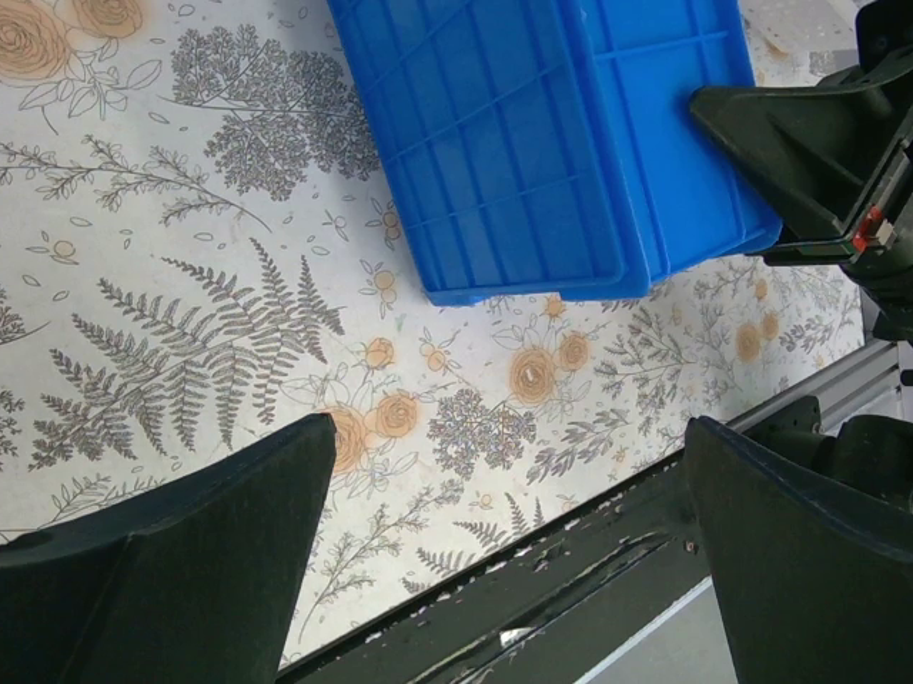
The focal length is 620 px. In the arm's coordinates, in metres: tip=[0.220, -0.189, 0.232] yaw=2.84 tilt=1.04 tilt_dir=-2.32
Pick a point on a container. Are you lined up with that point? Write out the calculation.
Container: pixel (568, 191)
Where the gripper would land if lowered vertically: (267, 387)
Error right in the picture ≈ 0.067 m
Error up in the picture ≈ 0.081 m
Picture right, in the arm's axes = (cos(yaw), sin(yaw)) = (cos(2.84), sin(2.84)) = (-0.955, 0.297)
Picture up, in the arm's axes = (-sin(yaw), cos(yaw)) = (-0.297, -0.955)
Move = error right · picture right + error up · picture up = 0.067 · (-0.955, 0.297) + 0.081 · (-0.297, -0.955) = (-0.088, -0.057) m
Target = tip + move = (0.220, -0.189) + (-0.088, -0.057) = (0.132, -0.246) m
Length of the move = √((-0.088)² + (-0.057)²) = 0.105 m
Lined up (within 0.02 m)? 0.105 ≥ 0.02, so no
